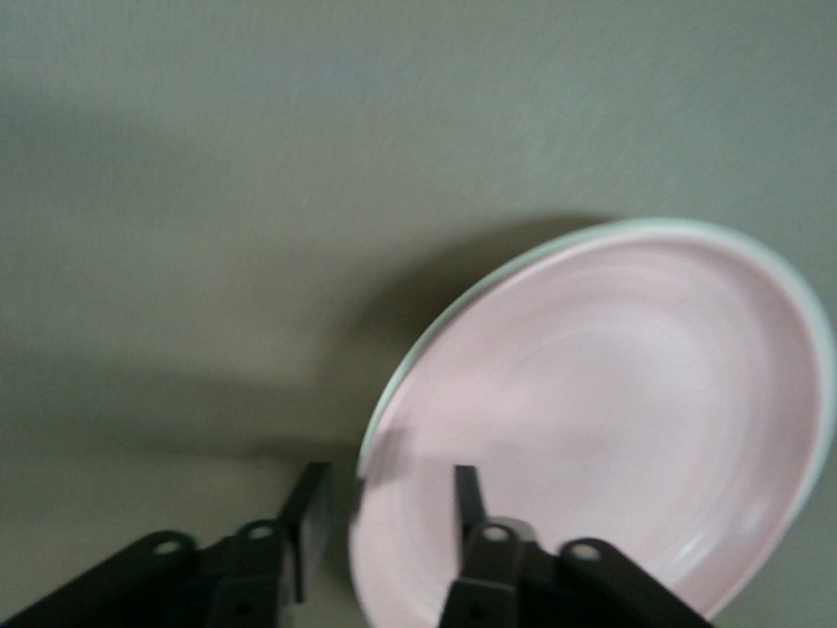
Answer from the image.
The range from the camera to the plate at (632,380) is 19.1 centimeters.
Relative to the end effector, the plate falls on the right.
In the end effector frame, the vertical misalignment between the approach axis and the plate is 3.7 centimeters up.
